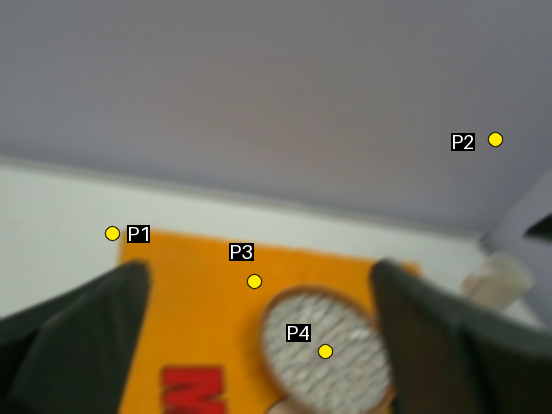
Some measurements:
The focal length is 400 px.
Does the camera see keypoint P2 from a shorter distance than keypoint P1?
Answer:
No.
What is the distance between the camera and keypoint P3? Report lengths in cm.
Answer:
About 62.8 centimetres.
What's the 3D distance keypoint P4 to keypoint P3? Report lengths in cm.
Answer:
About 15.1 centimetres.
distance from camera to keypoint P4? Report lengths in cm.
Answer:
About 56.0 centimetres.
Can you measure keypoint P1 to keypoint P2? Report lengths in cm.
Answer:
About 75.6 centimetres.
